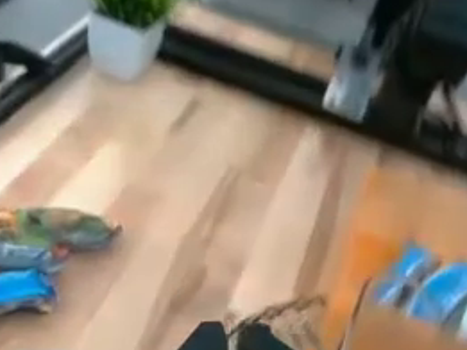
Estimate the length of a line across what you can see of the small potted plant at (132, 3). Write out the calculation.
Actual size ≈ 8.5 cm
Opposite edges: (93, 3), (174, 3)
Apparent size = 174 − 93 = 81 px
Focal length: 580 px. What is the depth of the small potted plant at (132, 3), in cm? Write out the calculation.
Depth = focal length × actual size ÷ apparent size = 580 × 8.5 ÷ 81 = 60.9 cm
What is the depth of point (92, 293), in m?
0.445
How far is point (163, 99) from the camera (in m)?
0.647
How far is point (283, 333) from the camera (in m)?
0.448
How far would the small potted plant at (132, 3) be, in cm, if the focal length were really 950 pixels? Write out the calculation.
Depth = focal length × actual size ÷ apparent size = 950 × 8.5 ÷ 81 = 99.7 cm
